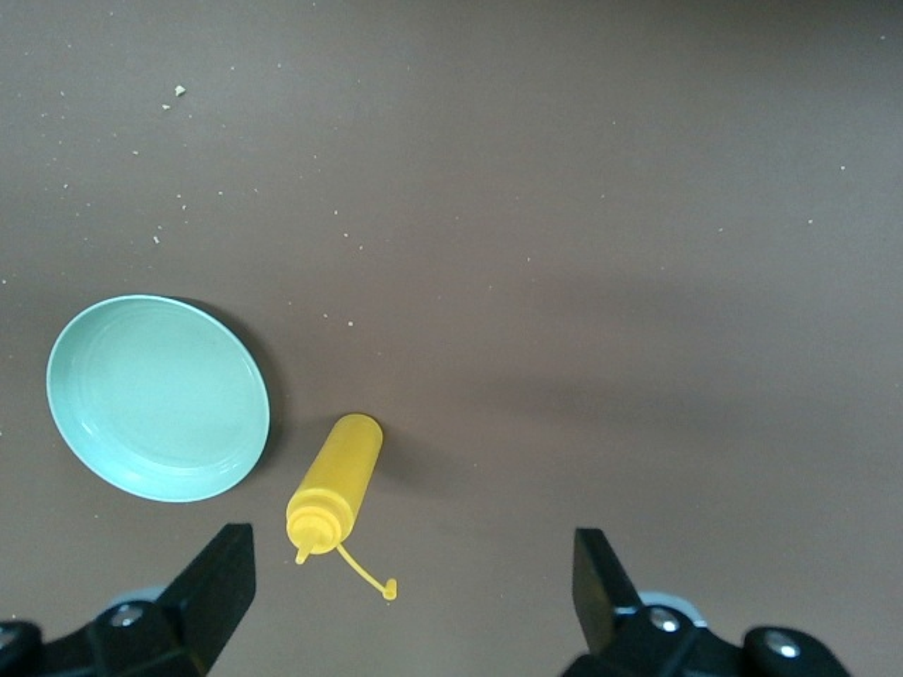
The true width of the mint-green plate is 19.7 cm.
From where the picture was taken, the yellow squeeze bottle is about 36.9 cm away.
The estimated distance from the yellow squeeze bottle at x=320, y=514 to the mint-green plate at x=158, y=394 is 23.7 cm.
